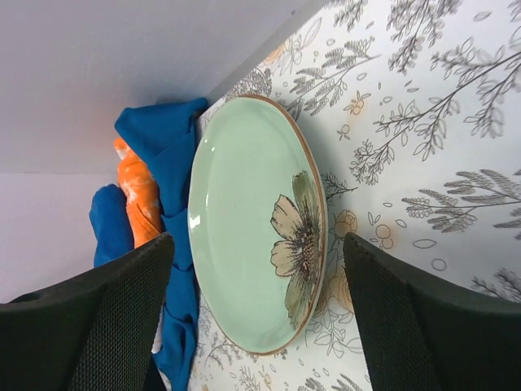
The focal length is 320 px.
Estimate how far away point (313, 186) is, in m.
0.185
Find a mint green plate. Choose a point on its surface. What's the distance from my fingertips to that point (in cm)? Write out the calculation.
Where the fingertips would meet: pixel (257, 240), depth: about 14.9 cm
Mint green plate: pixel (257, 216), depth: about 26.5 cm
Ahead = object depth - fingertip depth = 26.5 - 14.9 = 11.6 cm
Right of the fingertips: about -0.1 cm
Down from the fingertips: about -0.5 cm
Straight-line distance = sqrt(ahead^2 + right^2 + down^2) = sqrt(11.6^2 + (-0.1)^2 + (-0.5)^2) = 11.6 cm
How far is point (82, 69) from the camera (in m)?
0.296
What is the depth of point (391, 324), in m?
0.093
